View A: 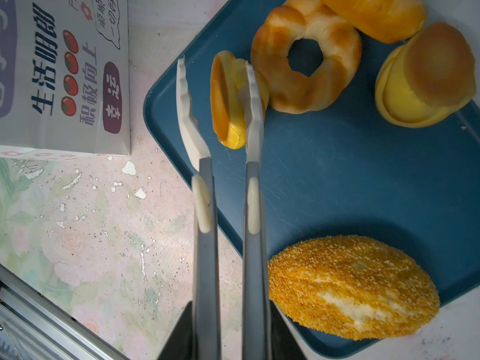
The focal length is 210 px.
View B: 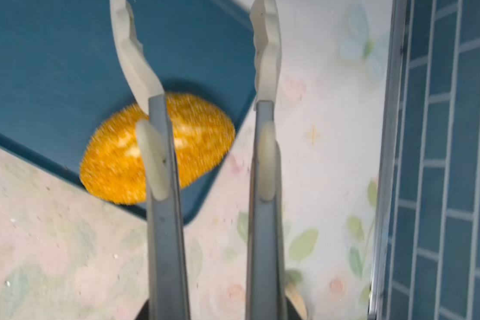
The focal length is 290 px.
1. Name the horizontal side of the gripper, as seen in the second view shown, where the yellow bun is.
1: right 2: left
2
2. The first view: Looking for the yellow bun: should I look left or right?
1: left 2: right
2
